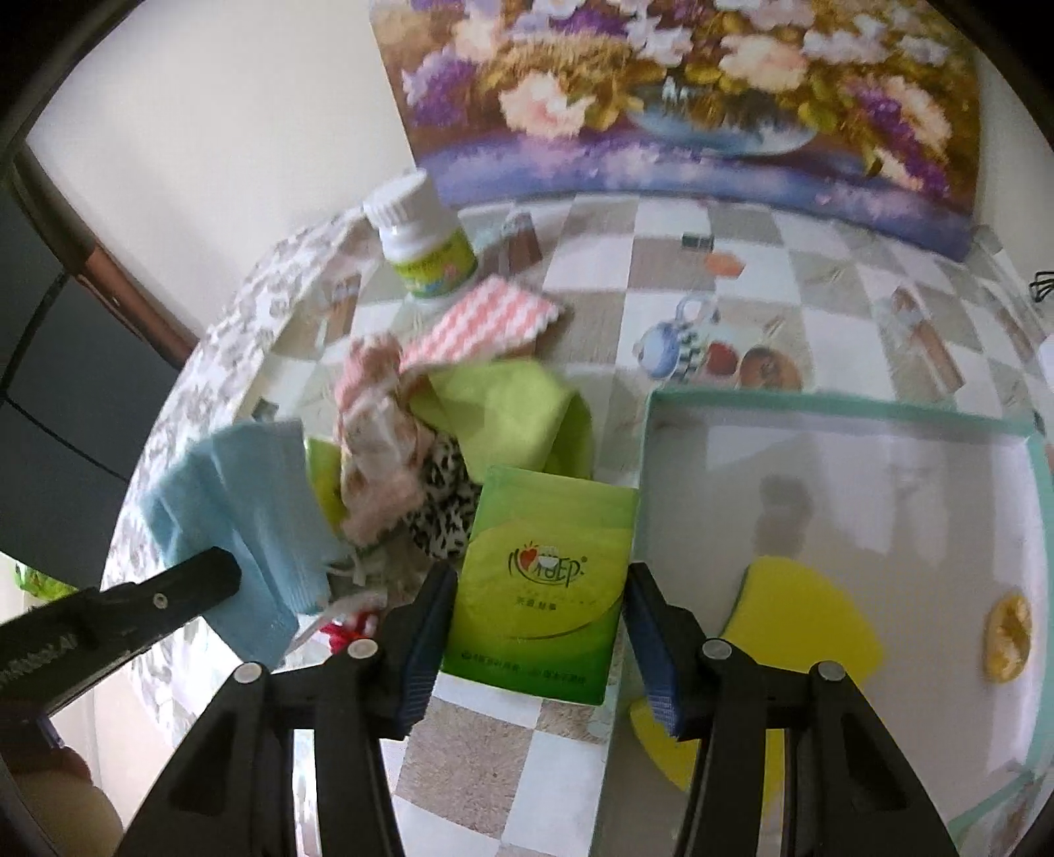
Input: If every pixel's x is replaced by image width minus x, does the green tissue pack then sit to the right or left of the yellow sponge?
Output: right
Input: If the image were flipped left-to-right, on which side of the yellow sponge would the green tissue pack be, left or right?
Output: right
